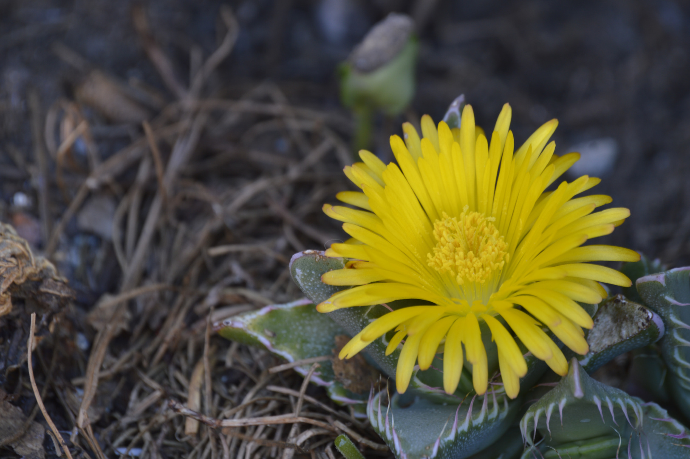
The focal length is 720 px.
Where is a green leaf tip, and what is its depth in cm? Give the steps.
Position in the image: (579, 410)
Edges: (520, 421), (639, 402)
Apparent span = √((639 − 520)² + (421 − 402)²) = 121 px
Actual span ≈ 1.8 cm
Distance from the camera = focal length × actual span / apparent span = 720 × 1.8 / 121 = 10.7 cm
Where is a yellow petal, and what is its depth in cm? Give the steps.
Position in the image: (476, 353)
Edges: (469, 313), (482, 393)
Apparent span = √((482 − 469)² + (393 − 313)²) = 81 px
Actual span ≈ 1.1 cm
Distance from the camera = focal length × actual span / apparent span = 720 × 1.1 / 81 = 9.8 cm
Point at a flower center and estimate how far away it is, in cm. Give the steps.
Position in the image: (468, 247)
Edges: (433, 234), (507, 260)
Apparent span = √((507 − 433)² + (260 − 234)²) = 78 px
Actual span ≈ 1.3 cm
Distance from the camera = focal length × actual span / apparent span = 720 × 1.3 / 78 = 12.0 cm
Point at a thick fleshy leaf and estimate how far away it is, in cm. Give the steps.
Position in the image: (377, 349)
Edges: (289, 270), (528, 386)
Apparent span = √((528 − 289)² + (386 − 270)²) = 266 px
Actual span ≈ 4.2 cm
Distance from the camera = focal length × actual span / apparent span = 720 × 4.2 / 266 = 11.4 cm
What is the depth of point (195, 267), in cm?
15.1
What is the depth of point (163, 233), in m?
0.158
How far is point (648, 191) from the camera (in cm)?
17.9
